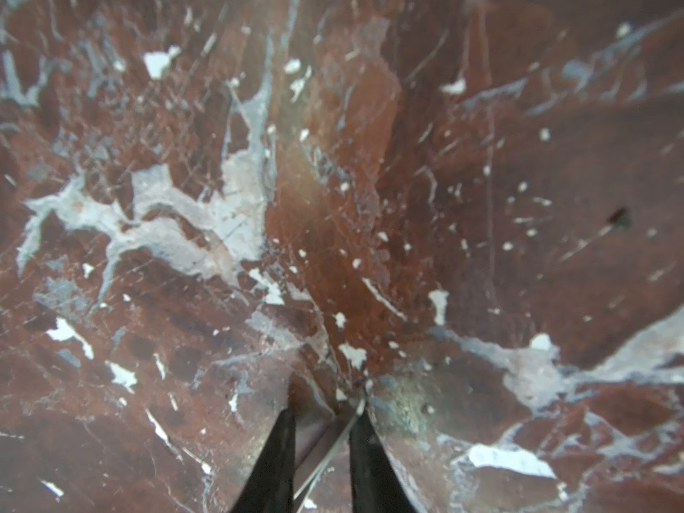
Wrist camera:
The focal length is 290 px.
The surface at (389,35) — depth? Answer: ~0.062 m
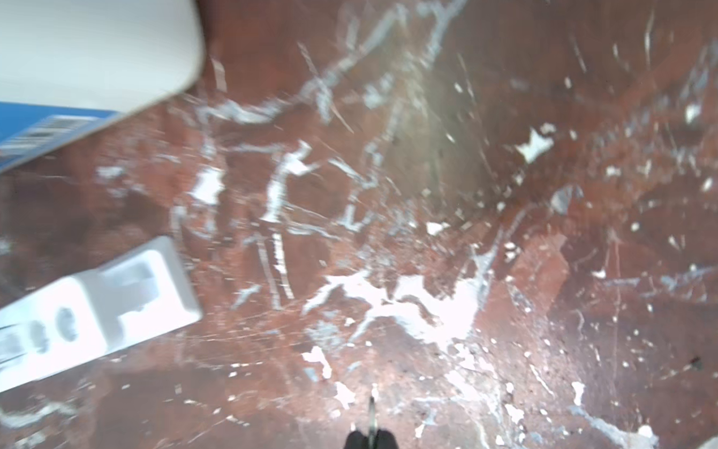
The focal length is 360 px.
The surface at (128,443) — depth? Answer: ~0.240 m
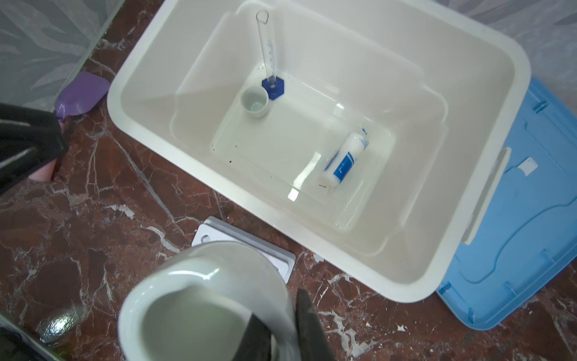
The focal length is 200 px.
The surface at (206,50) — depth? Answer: ~0.252 m
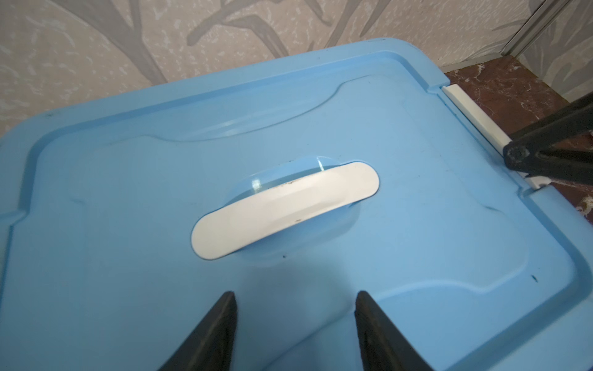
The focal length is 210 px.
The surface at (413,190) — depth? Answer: ~0.132 m
